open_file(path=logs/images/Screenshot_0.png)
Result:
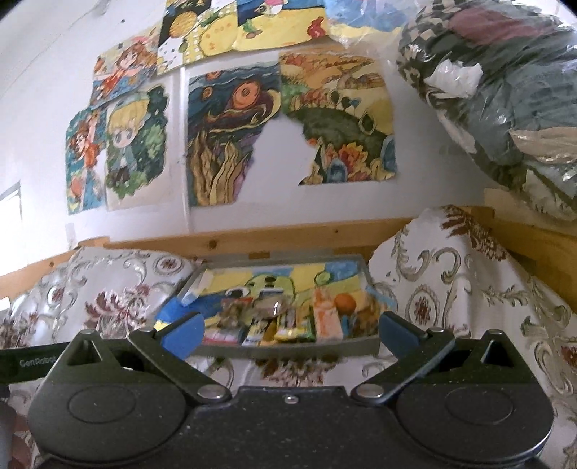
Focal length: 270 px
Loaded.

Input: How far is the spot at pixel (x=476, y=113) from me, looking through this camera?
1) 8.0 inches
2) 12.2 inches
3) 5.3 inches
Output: 2
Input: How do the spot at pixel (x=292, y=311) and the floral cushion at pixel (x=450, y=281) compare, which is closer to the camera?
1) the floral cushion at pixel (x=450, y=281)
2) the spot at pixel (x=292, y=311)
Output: 1
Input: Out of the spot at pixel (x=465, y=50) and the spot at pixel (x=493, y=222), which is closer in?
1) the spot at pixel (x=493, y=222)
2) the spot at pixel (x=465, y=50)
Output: 2
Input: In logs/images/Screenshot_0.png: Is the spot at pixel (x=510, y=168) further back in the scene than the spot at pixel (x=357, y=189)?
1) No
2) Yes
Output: 1
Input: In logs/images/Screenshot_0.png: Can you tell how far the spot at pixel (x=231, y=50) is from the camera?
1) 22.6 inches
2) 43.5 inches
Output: 1
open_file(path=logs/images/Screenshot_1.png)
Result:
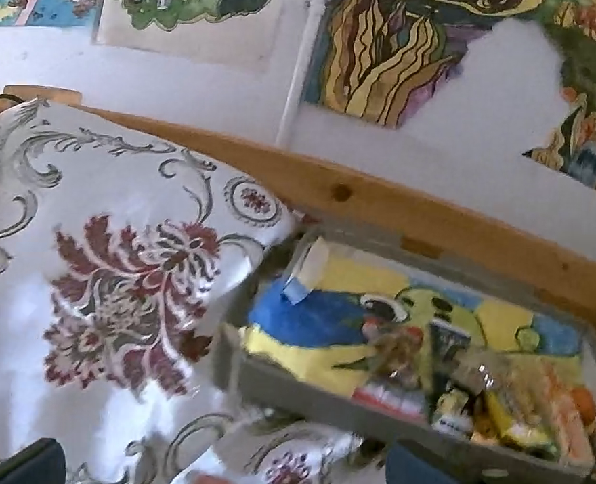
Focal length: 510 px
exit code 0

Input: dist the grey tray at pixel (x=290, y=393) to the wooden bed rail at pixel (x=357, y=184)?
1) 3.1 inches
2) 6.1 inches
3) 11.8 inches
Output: 3
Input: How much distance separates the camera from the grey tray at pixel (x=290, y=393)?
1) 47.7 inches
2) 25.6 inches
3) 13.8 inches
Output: 3
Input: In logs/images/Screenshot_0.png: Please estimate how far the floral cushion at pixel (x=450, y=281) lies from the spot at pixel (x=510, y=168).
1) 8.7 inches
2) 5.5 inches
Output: 1
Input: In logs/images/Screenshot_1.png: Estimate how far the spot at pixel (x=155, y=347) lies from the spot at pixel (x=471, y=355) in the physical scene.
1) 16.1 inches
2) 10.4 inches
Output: 2
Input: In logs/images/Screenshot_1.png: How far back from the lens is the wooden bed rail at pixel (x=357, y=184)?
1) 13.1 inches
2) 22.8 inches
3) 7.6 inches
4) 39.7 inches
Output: 2
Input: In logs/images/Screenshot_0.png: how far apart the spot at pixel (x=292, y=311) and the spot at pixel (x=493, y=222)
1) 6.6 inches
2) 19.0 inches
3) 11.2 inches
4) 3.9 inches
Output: 2
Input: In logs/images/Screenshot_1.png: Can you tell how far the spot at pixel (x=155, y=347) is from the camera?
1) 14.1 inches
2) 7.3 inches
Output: 1
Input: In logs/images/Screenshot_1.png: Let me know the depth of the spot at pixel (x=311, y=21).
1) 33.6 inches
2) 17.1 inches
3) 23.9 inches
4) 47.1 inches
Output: 3
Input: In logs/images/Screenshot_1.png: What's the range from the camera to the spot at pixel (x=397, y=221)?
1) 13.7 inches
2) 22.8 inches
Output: 2
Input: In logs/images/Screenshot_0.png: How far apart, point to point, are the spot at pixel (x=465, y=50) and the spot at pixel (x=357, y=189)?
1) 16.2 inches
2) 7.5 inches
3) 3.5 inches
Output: 1
